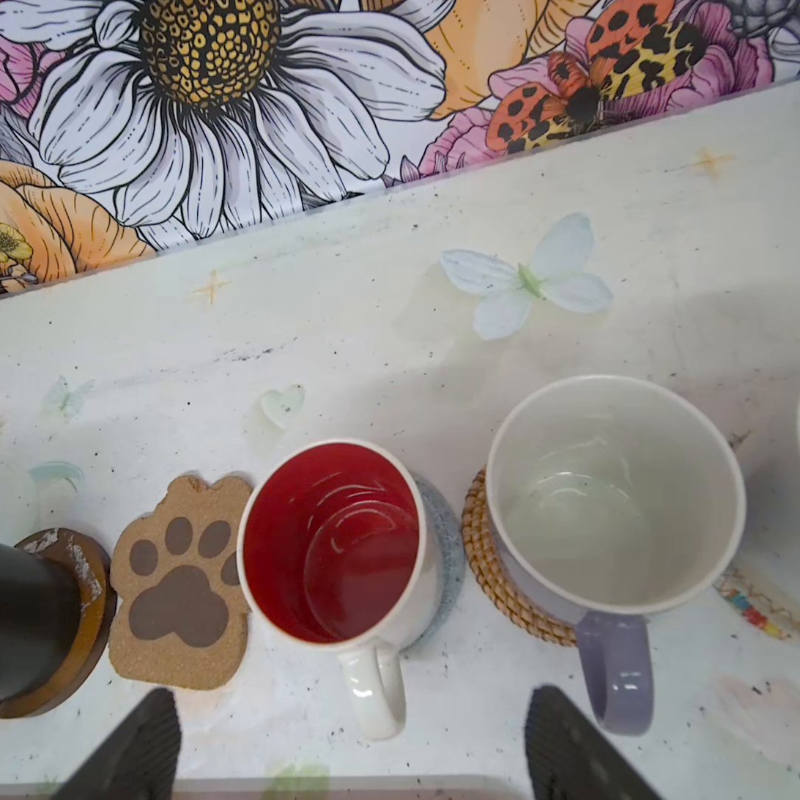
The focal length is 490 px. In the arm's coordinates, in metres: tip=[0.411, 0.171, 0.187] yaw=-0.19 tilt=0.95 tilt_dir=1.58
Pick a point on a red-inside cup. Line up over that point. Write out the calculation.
Red-inside cup: at (331, 538)
Going straight down, the gripper lands at: (449, 697)
Gap right in the picture: about -0.059 m
Gap up in the picture: about 0.075 m
Picture right, in the arm's axes = (cos(yaw), sin(yaw)) = (cos(-0.19), sin(-0.19)) = (0.982, -0.189)
Picture up, in the arm's axes = (-sin(yaw), cos(yaw)) = (0.189, 0.982)
Move = gap right * picture right + gap up * picture up = -0.059 * (0.982, -0.189) + 0.075 * (0.189, 0.982) = (-0.044, 0.085) m
Goal = tip + move = (0.411, 0.171) + (-0.044, 0.085) = (0.367, 0.256) m
Distance to move = sqrt((-0.044)^2 + 0.085^2) = 0.096 m
Already lined up (within 0.02 m)? 0.096 >= 0.02, so no
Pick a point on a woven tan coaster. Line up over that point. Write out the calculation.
Woven tan coaster: at (480, 569)
Going straight down, the gripper lands at: (449, 697)
Gap right in the picture: about 0.022 m
Gap up in the picture: about 0.057 m
Picture right, in the arm's axes = (cos(yaw), sin(yaw)) = (cos(-0.19), sin(-0.19)) = (0.982, -0.189)
Picture up, in the arm's axes = (-sin(yaw), cos(yaw)) = (0.189, 0.982)
Move = gap right * picture right + gap up * picture up = 0.022 * (0.982, -0.189) + 0.057 * (0.189, 0.982) = (0.032, 0.052) m
Goal = tip + move = (0.411, 0.171) + (0.032, 0.052) = (0.443, 0.223) m
Distance to move = sqrt(0.032^2 + 0.052^2) = 0.061 m
Already lined up (within 0.02 m)? 0.061 >= 0.02, so no
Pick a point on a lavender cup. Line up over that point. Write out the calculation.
Lavender cup: at (615, 494)
Going straight down, the gripper lands at: (449, 697)
Gap right in the picture: about 0.093 m
Gap up in the picture: about 0.087 m
Picture right, in the arm's axes = (cos(yaw), sin(yaw)) = (cos(-0.19), sin(-0.19)) = (0.982, -0.189)
Picture up, in the arm's axes = (-sin(yaw), cos(yaw)) = (0.189, 0.982)
Move = gap right * picture right + gap up * picture up = 0.093 * (0.982, -0.189) + 0.087 * (0.189, 0.982) = (0.108, 0.068) m
Goal = tip + move = (0.411, 0.171) + (0.108, 0.068) = (0.519, 0.239) m
Distance to move = sqrt(0.108^2 + 0.068^2) = 0.128 m
Already lined up (within 0.02 m)? 0.128 >= 0.02, so no
